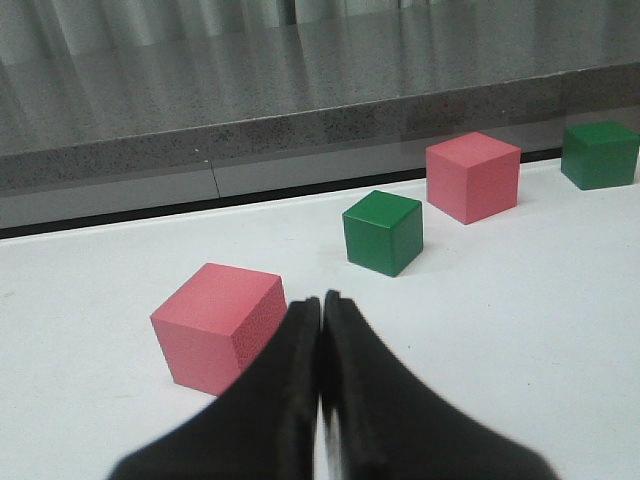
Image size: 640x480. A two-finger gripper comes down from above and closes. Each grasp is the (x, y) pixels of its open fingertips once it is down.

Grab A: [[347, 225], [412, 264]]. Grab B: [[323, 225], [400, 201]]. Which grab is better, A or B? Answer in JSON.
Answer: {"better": "A", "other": "misses"}

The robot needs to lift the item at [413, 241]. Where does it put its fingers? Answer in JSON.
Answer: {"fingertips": [[343, 254], [429, 228]]}

